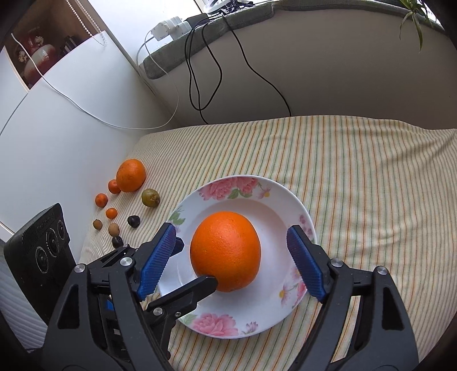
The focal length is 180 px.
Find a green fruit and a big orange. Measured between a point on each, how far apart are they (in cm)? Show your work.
Green fruit: at (150, 196), depth ≈ 27.7 cm
Big orange: at (226, 244), depth ≈ 12.6 cm
Difference in the image plane ≈ 13.5 cm
Depth difference = 27.7 - 12.6 = 15.1 cm
Total distance = √(difference in the image plane² + depth difference²) = √(13.5² + 15.1²) = 20.3 cm
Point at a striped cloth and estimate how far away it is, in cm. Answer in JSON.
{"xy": [376, 184], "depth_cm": 15.4}
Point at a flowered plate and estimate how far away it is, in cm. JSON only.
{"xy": [245, 312], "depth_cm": 12.7}
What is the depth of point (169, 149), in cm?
37.1
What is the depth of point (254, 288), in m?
0.149
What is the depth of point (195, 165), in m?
0.303
